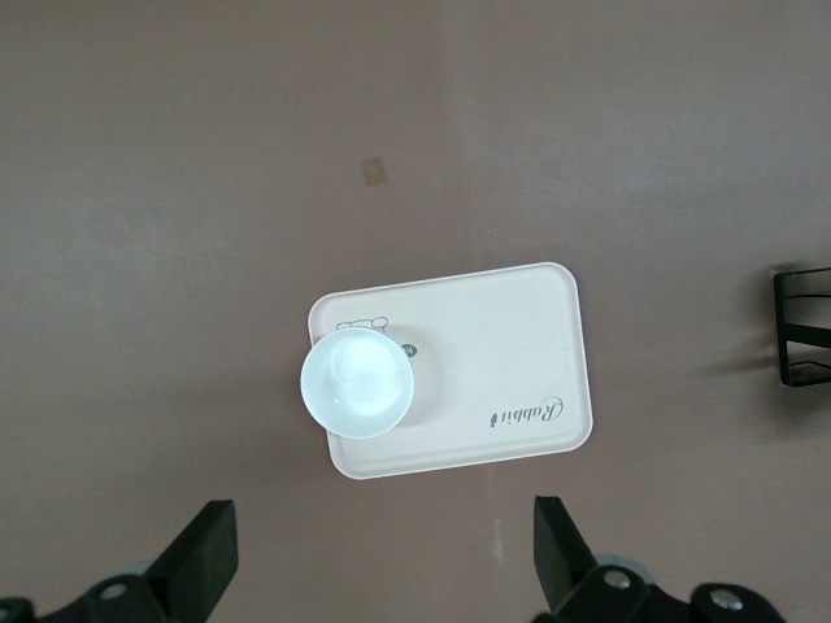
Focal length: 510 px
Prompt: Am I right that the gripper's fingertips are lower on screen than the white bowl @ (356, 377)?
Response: yes

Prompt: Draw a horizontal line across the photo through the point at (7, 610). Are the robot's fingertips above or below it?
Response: above

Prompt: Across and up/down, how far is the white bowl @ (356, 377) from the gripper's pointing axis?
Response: left 2.4in / down 1.6in

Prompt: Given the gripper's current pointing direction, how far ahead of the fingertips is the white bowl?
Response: 15.7in

